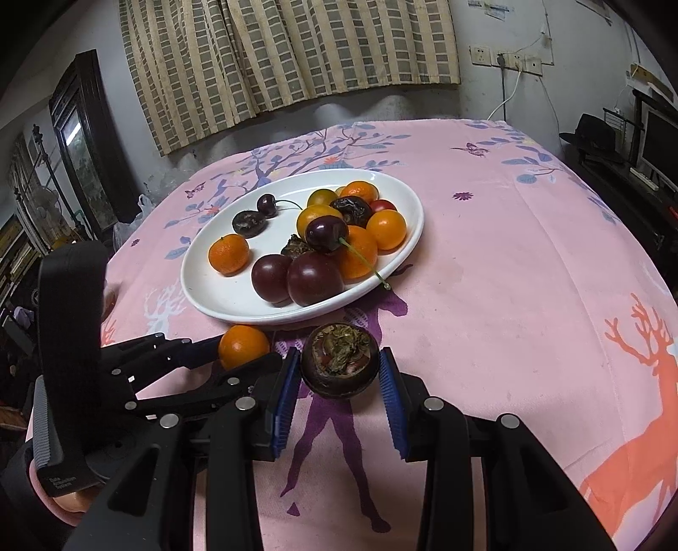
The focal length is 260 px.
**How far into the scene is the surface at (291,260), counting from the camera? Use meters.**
0.202

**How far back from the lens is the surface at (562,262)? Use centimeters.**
17.1

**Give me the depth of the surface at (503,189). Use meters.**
0.265

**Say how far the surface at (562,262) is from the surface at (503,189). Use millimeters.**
138

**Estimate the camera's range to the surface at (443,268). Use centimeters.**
20.6

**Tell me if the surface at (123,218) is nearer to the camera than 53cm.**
no

